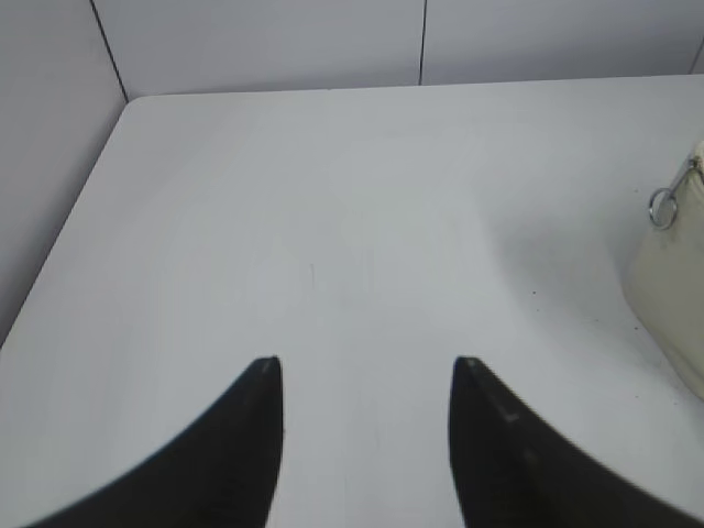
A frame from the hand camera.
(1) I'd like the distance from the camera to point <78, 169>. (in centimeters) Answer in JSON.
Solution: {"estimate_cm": 61.1}
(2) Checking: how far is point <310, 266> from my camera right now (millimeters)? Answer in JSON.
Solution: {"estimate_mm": 492}
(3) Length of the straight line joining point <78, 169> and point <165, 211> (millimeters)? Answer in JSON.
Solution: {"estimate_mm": 139}
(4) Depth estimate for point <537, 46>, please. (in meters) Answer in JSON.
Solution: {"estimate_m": 0.732}
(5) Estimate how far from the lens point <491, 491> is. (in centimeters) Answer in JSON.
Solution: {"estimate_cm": 8.9}
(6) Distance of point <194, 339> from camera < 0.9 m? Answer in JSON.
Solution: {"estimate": true}
